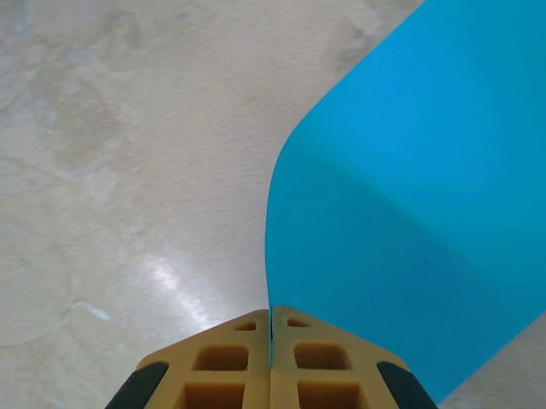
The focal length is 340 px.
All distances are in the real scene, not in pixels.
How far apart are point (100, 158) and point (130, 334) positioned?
8.6 centimetres

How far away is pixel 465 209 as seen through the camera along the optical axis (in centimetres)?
11.5

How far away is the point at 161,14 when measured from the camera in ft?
0.55

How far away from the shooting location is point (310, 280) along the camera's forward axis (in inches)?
5.06

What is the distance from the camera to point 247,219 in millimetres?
142

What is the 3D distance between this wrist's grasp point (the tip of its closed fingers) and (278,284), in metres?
0.04

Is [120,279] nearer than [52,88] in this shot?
Yes

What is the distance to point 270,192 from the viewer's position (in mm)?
140

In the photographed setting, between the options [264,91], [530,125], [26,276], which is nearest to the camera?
[530,125]

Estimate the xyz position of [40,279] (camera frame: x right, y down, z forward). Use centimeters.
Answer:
(-11.6, 3.9, 16.8)

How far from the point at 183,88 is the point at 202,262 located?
0.08 m

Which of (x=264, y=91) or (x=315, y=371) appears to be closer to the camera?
(x=315, y=371)

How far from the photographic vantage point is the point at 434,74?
0.407ft

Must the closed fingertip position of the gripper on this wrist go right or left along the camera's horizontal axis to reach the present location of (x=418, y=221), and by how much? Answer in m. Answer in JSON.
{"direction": "right", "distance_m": 0.052}

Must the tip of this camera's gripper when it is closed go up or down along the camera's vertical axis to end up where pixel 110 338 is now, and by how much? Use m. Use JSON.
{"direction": "down", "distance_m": 0.029}

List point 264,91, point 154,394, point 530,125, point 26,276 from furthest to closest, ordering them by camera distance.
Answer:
point 26,276, point 264,91, point 530,125, point 154,394

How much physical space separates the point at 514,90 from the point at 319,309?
0.10 m

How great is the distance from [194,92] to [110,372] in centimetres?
13.4

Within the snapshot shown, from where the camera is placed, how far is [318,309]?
0.13 m

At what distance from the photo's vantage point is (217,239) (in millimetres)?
145

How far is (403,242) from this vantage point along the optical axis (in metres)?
0.12

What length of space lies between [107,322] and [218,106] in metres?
0.11

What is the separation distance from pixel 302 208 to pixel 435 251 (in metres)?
0.05

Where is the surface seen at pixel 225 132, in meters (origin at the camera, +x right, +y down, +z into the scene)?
(-0.020, -0.031, 0.149)

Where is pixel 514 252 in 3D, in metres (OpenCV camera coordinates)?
(0.080, 0.017, 0.110)

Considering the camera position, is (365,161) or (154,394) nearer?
(154,394)

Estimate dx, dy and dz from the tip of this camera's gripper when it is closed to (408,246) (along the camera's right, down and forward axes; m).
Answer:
(0.048, -0.018, 0.025)
